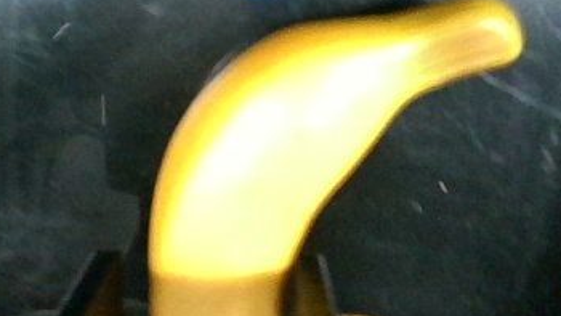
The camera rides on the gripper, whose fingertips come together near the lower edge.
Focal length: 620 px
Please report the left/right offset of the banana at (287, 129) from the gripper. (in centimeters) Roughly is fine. right 2 cm
